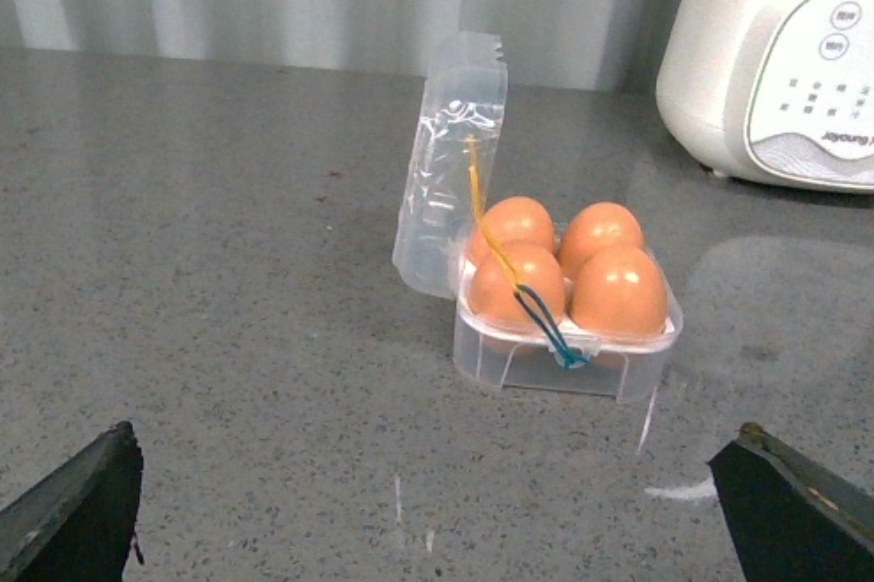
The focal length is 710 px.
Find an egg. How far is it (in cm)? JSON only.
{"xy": [620, 299], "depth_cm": 29.8}
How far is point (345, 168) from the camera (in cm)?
52.8
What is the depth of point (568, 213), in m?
0.483
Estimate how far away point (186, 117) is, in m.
0.615
